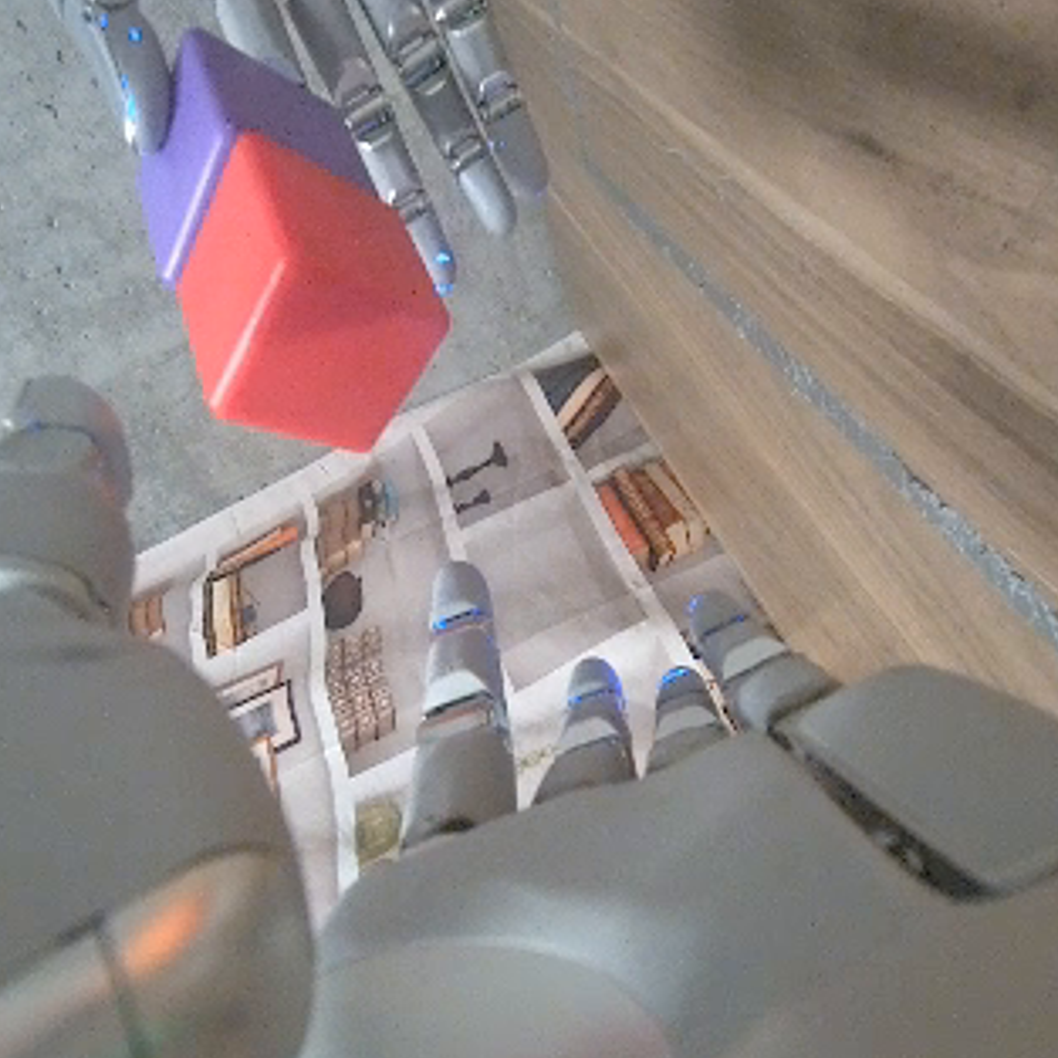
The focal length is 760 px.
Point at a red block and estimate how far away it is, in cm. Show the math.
Pixel: (319, 322)
Opposite edges: (248, 424), (364, 192)
Apparent span = sqrt((364 - 248)**2 + (424 - 192)**2) = 259 px
Actual span ~ 5.6 cm
Distance from the camera = focal length * actual span / apparent span = 760 * 5.6 / 259 = 16.4 cm
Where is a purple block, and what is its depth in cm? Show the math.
Pixel: (234, 99)
Opposite edges: (140, 175), (312, 96)
Apparent span = sqrt((312 - 140)**2 + (175 - 96)**2) = 189 px
Actual span ~ 4.5 cm
Distance from the camera = focal length * actual span / apparent span = 760 * 4.5 / 189 = 18.1 cm
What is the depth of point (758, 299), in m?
0.396
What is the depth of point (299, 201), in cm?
15.5
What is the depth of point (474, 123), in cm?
26.0
